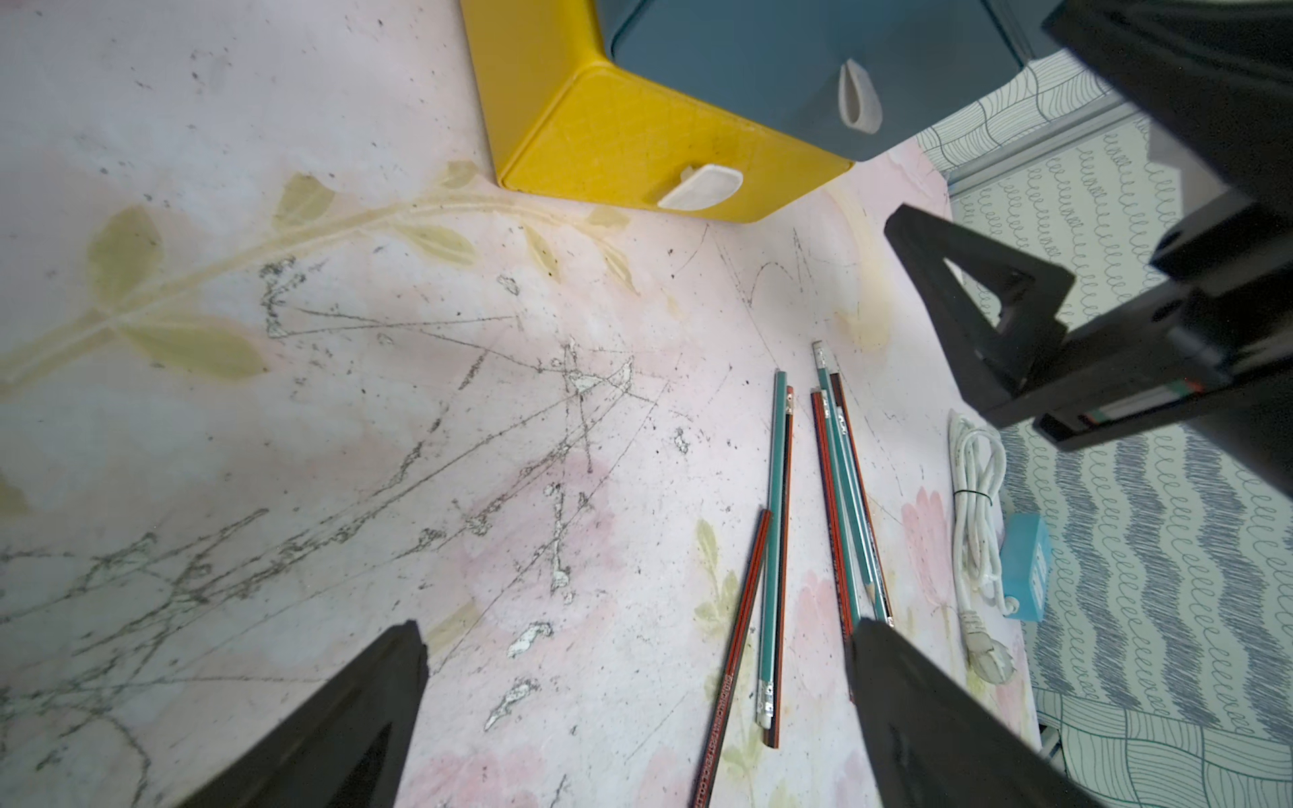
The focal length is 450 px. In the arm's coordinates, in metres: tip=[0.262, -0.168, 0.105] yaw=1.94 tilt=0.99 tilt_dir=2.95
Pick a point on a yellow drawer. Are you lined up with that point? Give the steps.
Yellow drawer: at (594, 136)
Going straight down, the gripper lands at: (481, 611)
Offset right in the picture ≈ 0.005 m
Offset up in the picture ≈ 0.158 m
Picture right, in the arm's axes = (cos(yaw), sin(yaw)) = (cos(1.94), sin(1.94)) = (-0.361, 0.933)
Picture up, in the arm's axes = (-sin(yaw), cos(yaw)) = (-0.933, -0.361)
Move = offset right × picture right + offset up × picture up = 0.005 × (-0.361, 0.933) + 0.158 × (-0.933, -0.361) = (-0.149, -0.052) m
Target = tip + move = (0.262, -0.168) + (-0.149, -0.052) = (0.113, -0.220) m
Length of the move = √((-0.149)² + (-0.052)²) = 0.158 m
Lined up (within 0.02 m)? 0.158 ≥ 0.02, so no
